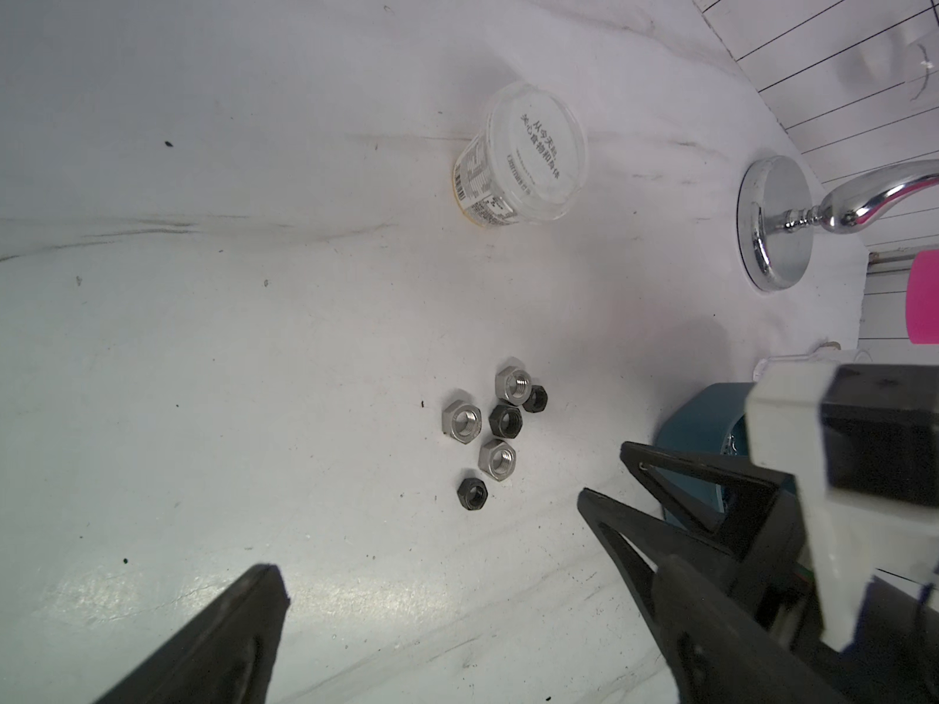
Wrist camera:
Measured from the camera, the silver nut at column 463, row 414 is 268 mm away.
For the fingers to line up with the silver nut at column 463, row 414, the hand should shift 5 mm right.
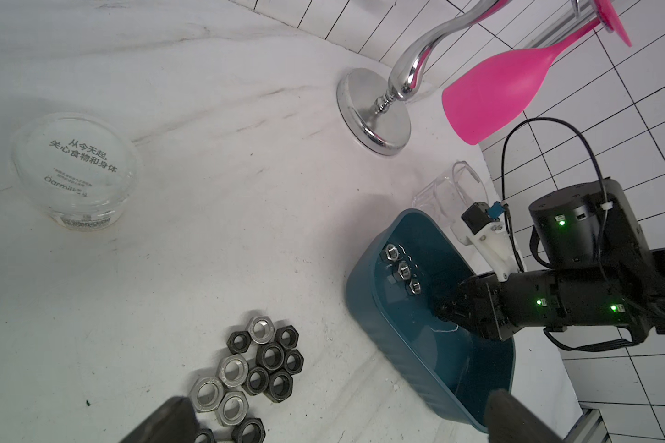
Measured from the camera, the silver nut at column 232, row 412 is 261 mm away.
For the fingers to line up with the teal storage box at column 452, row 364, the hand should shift 165 mm right.
